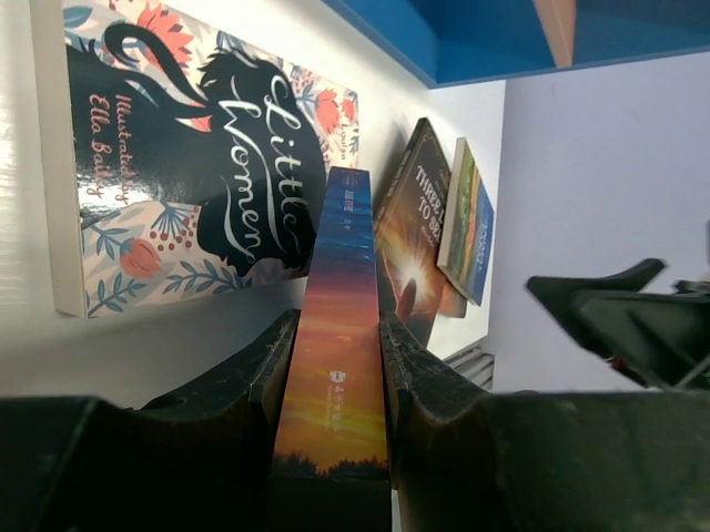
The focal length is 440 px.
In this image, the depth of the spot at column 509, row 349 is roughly 788 millimetres.
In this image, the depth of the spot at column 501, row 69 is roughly 425 millimetres.
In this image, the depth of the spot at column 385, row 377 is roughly 87 millimetres.
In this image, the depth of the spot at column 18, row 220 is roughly 161 millimetres.
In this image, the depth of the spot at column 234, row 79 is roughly 214 millimetres.
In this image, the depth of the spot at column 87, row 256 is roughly 156 millimetres.
